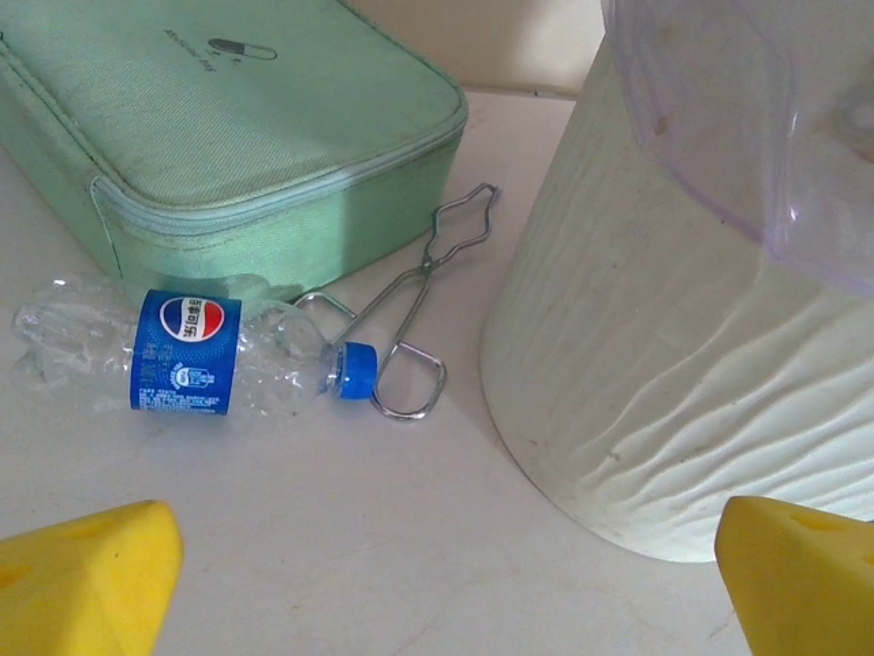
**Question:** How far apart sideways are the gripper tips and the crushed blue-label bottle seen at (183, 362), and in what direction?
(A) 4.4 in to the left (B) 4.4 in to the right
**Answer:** A

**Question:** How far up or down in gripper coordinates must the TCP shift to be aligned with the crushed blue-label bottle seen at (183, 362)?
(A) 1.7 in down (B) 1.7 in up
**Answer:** A

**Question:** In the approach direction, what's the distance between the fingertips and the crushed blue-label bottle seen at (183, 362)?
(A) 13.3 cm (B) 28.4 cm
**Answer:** A

